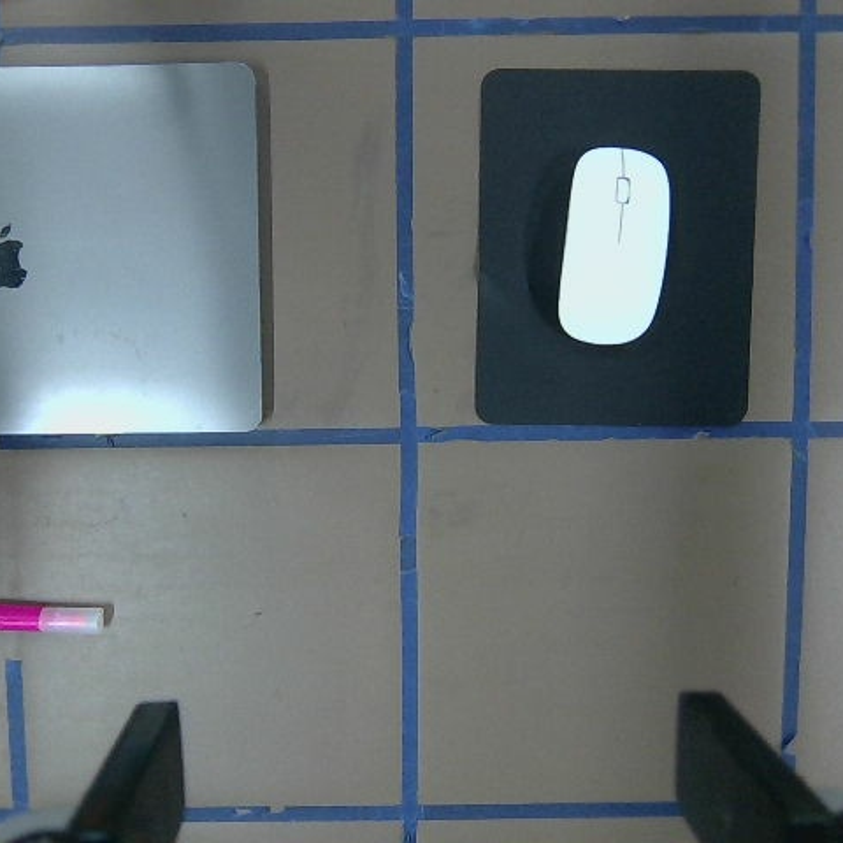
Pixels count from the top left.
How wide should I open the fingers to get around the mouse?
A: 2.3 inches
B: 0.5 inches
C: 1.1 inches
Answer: A: 2.3 inches
